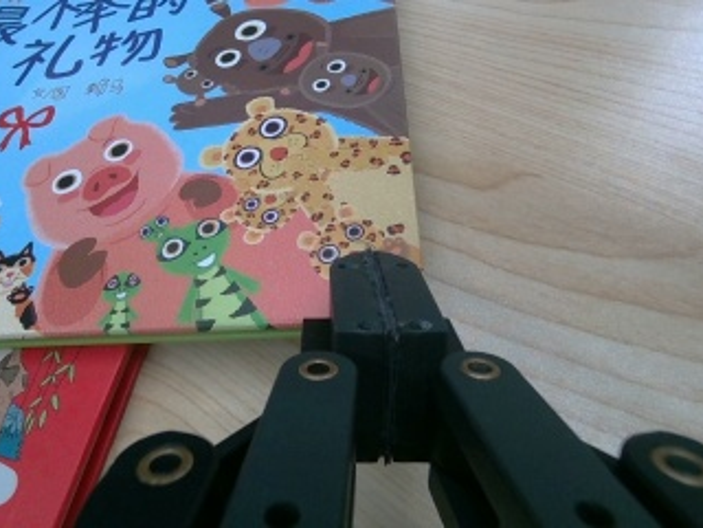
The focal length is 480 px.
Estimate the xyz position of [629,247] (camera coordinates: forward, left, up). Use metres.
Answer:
(0.134, -0.076, 0.005)

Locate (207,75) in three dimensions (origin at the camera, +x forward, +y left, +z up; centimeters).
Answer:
(16.9, 5.2, 6.8)

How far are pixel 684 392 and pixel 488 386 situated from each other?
0.08m

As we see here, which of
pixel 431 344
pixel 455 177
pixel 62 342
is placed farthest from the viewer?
pixel 455 177

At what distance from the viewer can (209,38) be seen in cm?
18.1

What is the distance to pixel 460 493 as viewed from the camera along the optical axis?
66 millimetres

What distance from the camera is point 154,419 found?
125mm

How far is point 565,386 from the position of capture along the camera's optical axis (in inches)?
4.62

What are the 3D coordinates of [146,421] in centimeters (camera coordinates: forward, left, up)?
(12.6, 5.5, -4.2)

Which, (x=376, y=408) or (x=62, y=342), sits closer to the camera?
(x=376, y=408)

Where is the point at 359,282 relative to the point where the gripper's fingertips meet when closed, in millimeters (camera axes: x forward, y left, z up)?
(-23, 2, 3)

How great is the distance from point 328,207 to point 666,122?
0.12m

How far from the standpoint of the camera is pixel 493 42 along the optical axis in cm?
18.4

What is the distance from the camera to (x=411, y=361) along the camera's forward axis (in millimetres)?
73

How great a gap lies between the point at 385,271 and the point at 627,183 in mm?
94

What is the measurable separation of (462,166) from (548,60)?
0.06 m

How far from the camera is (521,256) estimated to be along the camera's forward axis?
13.6 cm

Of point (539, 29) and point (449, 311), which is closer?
point (449, 311)

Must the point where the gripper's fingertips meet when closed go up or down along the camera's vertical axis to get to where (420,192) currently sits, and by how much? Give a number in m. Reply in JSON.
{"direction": "up", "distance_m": 0.029}

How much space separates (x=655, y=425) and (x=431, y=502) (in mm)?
54

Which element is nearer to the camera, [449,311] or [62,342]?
[62,342]

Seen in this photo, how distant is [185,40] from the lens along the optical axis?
0.596 feet

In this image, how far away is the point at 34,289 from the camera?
11.7 centimetres

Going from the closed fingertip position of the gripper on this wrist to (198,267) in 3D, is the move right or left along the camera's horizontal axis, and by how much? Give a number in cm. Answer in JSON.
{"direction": "left", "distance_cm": 4.0}

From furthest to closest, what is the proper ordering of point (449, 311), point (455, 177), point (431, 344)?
point (455, 177) > point (449, 311) > point (431, 344)

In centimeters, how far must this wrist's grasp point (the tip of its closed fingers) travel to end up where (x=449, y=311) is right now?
2.9

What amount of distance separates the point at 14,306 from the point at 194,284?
0.157ft
